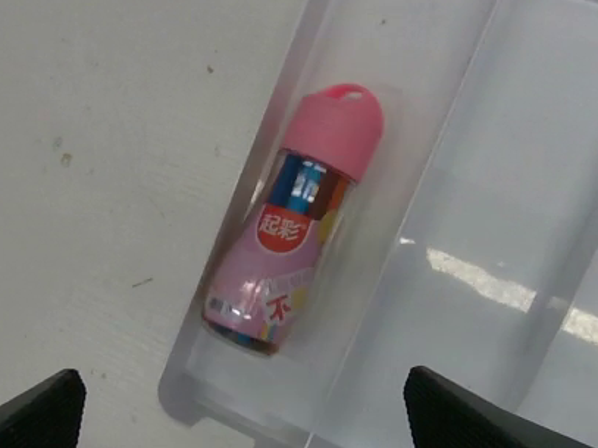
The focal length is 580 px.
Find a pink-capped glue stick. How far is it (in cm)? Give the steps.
Position in the image: (256, 298)
Opposite edges: (233, 341), (359, 87)
Size in pixels = √((359 − 233)² + (341 − 87)²) = 284 px
Actual size ≈ 12.8 cm
Distance = focal length × actual size / size in pixels = 580 × 12.8 / 284 = 26.1 cm
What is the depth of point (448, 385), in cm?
12.4
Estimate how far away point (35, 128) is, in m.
0.33
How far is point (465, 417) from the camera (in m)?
0.11
